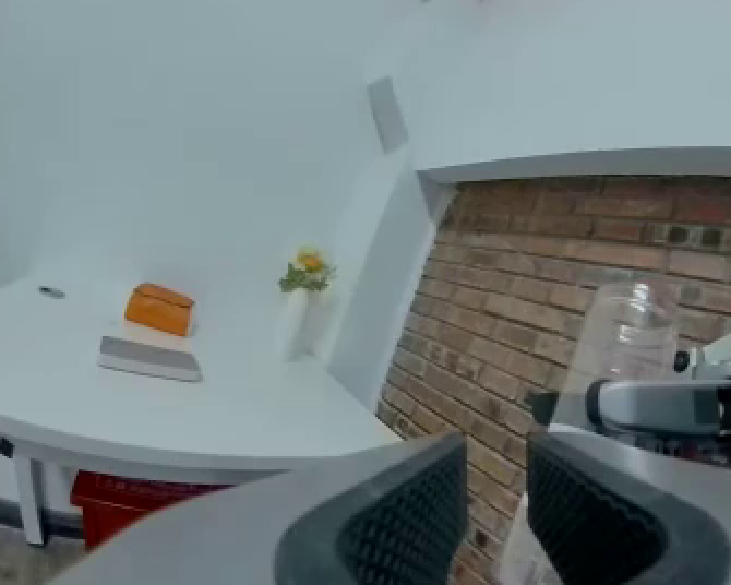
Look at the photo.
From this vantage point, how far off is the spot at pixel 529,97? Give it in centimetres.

Maybe 67.2 cm.

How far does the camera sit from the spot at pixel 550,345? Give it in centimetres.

The depth is 60.7 cm.

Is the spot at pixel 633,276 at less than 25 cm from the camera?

nope

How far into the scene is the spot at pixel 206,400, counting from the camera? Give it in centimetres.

Approximately 58.5 cm.

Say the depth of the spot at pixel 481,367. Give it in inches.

That's 29.6 in.

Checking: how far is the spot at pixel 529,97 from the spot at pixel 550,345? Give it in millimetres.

I'd say 620 mm.

